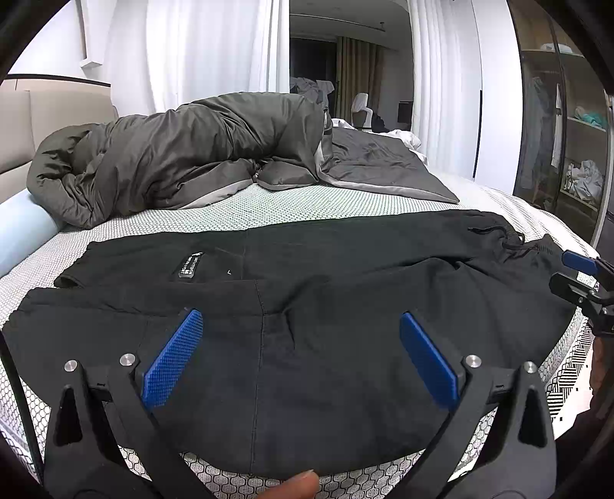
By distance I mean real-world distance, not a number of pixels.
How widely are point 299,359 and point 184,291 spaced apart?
0.187m

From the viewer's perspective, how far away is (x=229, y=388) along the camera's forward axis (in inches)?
7.08

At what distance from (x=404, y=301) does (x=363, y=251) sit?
0.477 ft

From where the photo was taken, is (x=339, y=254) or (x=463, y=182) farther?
(x=463, y=182)

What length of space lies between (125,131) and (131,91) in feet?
5.765

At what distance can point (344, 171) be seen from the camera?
0.825 m

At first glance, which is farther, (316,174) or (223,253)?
(316,174)

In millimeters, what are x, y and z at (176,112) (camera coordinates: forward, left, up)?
(612, 406, 464)

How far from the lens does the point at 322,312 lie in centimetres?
25.8

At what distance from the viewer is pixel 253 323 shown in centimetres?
25.4

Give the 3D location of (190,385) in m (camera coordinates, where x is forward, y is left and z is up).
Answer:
(0.175, 0.098, -0.124)

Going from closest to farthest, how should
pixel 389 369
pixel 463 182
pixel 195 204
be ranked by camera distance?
pixel 389 369
pixel 195 204
pixel 463 182

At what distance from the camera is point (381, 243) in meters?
0.425

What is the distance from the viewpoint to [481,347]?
19.3cm

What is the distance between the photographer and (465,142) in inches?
72.54

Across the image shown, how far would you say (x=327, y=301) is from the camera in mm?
271

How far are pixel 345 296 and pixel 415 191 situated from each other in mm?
596

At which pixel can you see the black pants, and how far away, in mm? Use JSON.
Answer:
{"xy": [307, 292], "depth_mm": 293}
